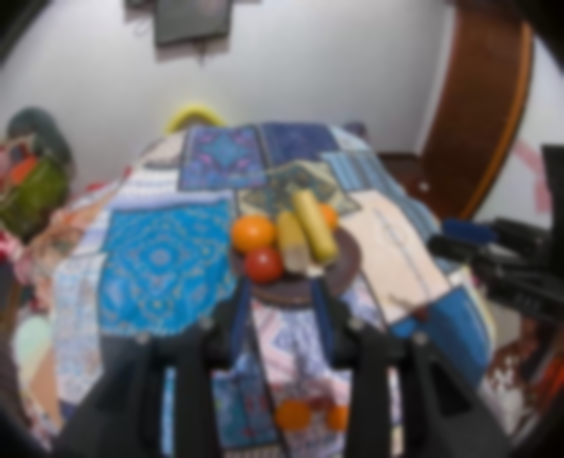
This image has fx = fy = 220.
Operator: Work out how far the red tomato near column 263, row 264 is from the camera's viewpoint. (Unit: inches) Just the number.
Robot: 10
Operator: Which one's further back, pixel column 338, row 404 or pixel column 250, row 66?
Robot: pixel column 250, row 66
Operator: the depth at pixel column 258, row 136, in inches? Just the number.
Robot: 22
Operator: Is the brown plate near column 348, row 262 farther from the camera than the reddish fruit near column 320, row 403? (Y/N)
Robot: Y
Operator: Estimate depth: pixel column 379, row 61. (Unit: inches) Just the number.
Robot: 44
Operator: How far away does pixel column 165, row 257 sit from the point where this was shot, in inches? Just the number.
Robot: 11
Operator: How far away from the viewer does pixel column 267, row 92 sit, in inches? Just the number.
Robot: 44
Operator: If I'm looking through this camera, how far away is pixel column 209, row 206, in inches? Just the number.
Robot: 16
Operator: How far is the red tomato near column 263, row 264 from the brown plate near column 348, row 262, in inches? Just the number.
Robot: 5
